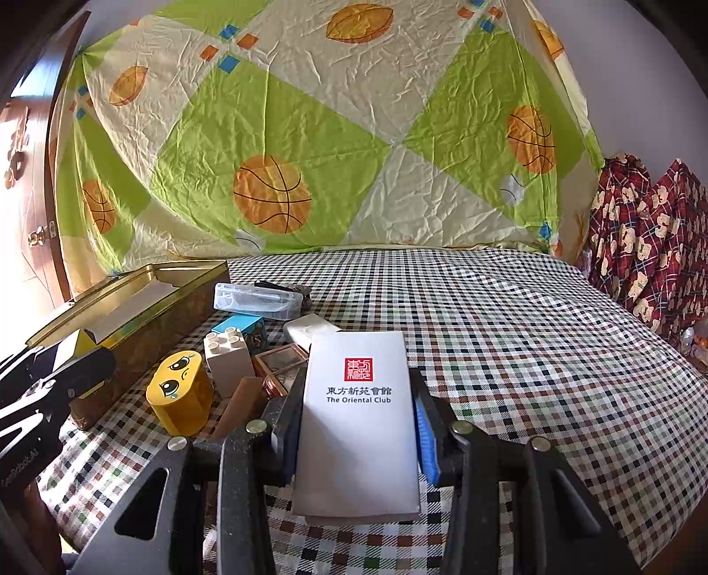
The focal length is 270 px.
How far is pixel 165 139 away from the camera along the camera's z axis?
15.19 inches

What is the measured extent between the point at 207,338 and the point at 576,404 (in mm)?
280

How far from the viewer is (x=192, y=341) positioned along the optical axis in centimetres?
24.5

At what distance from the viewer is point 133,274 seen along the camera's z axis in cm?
33.7

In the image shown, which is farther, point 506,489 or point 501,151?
point 501,151

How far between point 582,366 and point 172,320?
15.81 inches

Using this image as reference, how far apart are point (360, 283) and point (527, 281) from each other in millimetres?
267

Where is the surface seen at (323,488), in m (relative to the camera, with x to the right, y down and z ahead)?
(-0.011, 0.057, 0.070)

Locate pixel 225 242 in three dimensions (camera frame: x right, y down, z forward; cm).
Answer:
(-28.1, -13.2, 52.2)

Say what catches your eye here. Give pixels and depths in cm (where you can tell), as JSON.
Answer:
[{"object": "basketball-print sheet", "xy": [310, 133], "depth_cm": 41.6}, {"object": "clear plastic case", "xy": [257, 301]}, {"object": "yellow face block", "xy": [182, 394], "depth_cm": 13.5}, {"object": "blue brick", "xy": [241, 327]}, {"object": "white brick", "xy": [228, 361], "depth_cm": 16.9}, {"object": "checked tablecloth", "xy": [509, 345], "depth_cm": 22.3}]

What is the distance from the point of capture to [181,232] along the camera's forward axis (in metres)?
0.502

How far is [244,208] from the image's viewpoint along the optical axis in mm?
469

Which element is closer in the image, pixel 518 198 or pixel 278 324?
pixel 278 324

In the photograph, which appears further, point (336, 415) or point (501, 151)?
point (501, 151)

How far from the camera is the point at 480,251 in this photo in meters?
0.494

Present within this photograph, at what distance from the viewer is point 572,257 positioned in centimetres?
50.8

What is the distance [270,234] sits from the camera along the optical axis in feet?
1.655

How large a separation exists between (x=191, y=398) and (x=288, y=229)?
1.340 ft
